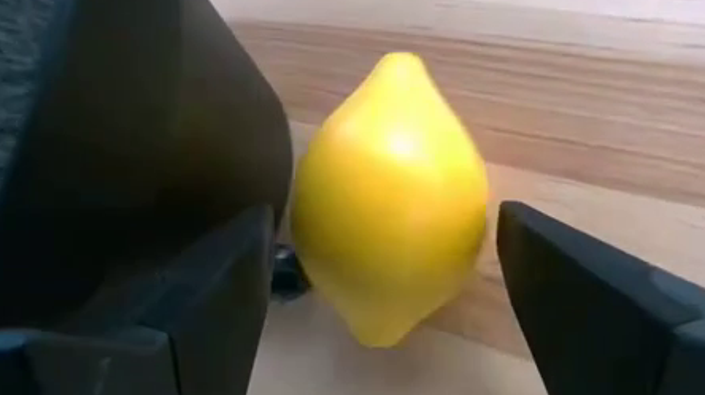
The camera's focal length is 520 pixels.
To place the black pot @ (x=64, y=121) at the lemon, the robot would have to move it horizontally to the right in the image.
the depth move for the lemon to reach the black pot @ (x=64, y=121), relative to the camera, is closer
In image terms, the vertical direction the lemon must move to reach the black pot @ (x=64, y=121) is up.
